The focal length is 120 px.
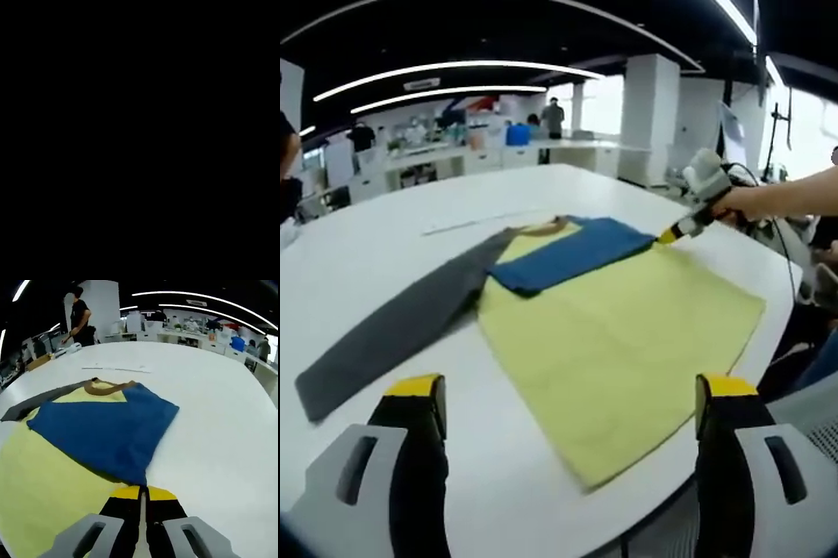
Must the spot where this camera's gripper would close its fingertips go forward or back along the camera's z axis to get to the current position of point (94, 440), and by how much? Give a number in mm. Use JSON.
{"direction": "forward", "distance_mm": 34}

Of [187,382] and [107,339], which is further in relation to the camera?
[107,339]

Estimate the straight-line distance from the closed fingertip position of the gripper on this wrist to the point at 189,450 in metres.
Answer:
0.059

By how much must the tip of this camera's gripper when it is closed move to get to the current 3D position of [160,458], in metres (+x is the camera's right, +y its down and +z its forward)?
(0.012, -0.019, 0.014)

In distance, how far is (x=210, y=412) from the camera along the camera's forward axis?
18.5 cm

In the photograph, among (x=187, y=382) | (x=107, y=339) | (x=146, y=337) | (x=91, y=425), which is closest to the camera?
(x=91, y=425)

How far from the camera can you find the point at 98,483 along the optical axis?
11.8 centimetres

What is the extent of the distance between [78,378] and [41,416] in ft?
0.611

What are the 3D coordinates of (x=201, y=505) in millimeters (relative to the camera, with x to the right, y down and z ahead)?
(65, 88, 91)

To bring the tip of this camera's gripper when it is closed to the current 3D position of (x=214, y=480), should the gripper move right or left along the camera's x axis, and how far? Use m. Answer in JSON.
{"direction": "right", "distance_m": 0.074}

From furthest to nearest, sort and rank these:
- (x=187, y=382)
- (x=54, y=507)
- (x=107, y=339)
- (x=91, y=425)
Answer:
(x=107, y=339) > (x=187, y=382) > (x=91, y=425) > (x=54, y=507)

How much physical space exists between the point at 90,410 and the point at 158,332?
2.353 metres

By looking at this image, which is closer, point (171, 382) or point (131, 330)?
point (171, 382)

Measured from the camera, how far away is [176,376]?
280 millimetres

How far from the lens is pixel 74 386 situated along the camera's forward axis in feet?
0.964

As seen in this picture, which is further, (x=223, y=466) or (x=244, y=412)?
(x=244, y=412)

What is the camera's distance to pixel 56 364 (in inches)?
25.51

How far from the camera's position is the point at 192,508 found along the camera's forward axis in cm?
9.1

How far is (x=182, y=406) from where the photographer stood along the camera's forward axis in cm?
19.9

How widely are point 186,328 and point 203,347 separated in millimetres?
2937

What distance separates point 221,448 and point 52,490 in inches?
9.15

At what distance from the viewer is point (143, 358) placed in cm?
41.5

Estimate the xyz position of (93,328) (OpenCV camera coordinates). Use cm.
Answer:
(-56.9, -114.8, 116.3)

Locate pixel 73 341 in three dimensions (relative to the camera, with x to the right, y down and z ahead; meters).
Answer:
(-0.810, -0.994, 1.153)

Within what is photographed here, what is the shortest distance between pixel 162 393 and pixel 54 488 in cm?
23.6

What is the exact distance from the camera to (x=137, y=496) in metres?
0.079

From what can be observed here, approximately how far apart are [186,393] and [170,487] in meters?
0.176
